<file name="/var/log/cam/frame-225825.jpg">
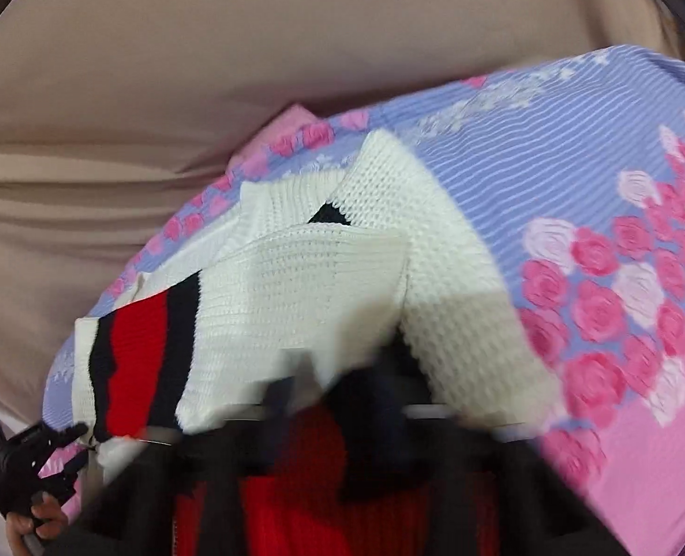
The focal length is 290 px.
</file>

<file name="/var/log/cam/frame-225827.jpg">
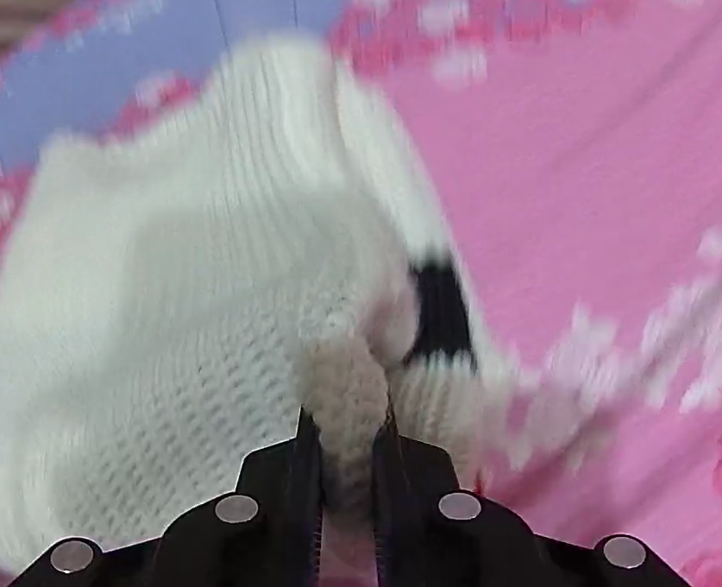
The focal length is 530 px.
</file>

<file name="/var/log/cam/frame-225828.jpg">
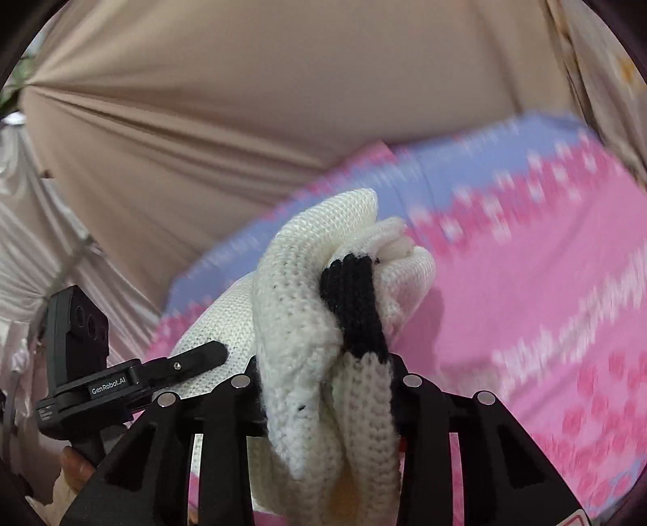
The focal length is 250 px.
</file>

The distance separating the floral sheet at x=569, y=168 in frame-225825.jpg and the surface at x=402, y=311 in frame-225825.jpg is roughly seven inches.
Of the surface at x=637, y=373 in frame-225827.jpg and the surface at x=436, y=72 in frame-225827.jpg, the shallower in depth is the surface at x=637, y=373 in frame-225827.jpg.
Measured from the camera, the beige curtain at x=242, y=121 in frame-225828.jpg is twenty inches away.
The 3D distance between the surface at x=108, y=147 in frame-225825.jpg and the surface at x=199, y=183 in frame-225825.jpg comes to six inches.
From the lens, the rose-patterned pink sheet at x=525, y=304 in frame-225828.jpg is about ten inches away.
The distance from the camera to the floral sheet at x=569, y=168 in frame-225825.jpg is six inches.
